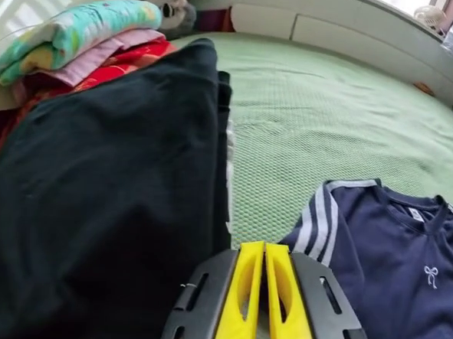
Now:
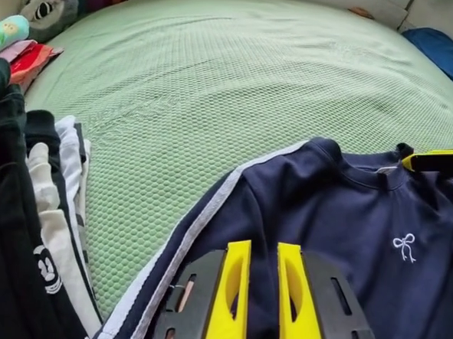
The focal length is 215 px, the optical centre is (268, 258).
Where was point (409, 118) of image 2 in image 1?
[445, 179]
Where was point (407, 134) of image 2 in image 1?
[441, 190]
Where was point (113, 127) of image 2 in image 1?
[242, 129]
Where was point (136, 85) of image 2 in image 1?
[257, 107]
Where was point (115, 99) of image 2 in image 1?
[242, 111]
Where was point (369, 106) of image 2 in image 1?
[415, 165]
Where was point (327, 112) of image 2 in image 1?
[386, 163]
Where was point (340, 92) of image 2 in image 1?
[396, 151]
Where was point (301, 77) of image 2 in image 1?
[371, 136]
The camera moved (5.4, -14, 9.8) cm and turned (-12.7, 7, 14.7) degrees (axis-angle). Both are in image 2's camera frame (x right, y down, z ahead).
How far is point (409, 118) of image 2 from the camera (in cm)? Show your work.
Same point in image 1: (445, 179)
Lens distortion: too large to triangulate
Depth ≈ 38.6 cm
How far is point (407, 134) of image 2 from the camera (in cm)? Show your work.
Same point in image 1: (441, 190)
Lens distortion: too large to triangulate
Depth ≈ 36.3 cm
